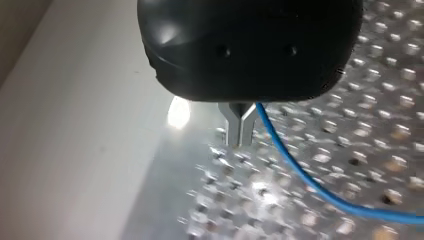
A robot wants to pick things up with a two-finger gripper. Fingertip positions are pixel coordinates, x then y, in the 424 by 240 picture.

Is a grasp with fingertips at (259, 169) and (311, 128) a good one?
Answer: Yes

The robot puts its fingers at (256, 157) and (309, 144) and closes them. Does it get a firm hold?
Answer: Yes

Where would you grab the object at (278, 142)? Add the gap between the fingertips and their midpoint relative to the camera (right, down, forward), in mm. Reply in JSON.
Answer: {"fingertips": [[253, 164], [315, 144]], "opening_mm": 42, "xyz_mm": [44, 16, 197]}

